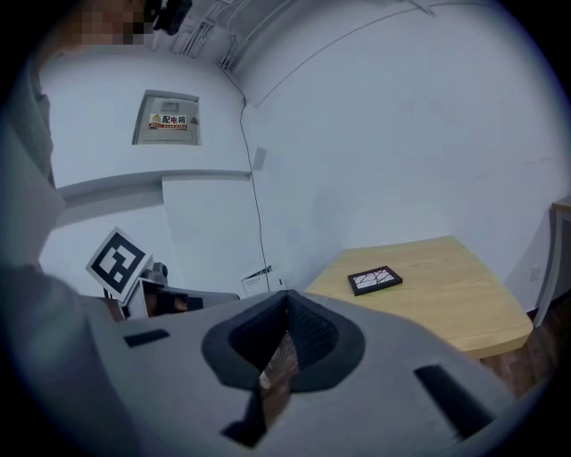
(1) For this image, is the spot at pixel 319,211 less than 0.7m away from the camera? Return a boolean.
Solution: False
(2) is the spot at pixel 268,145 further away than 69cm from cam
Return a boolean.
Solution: True
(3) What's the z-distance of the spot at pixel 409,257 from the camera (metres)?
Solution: Its depth is about 0.413m.
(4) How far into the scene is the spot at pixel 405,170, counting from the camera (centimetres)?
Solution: About 48.8cm from the camera.
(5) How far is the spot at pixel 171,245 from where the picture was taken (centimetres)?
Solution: About 65.0cm from the camera.
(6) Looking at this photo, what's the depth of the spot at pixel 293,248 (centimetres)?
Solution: It's roughly 104.3cm from the lens.
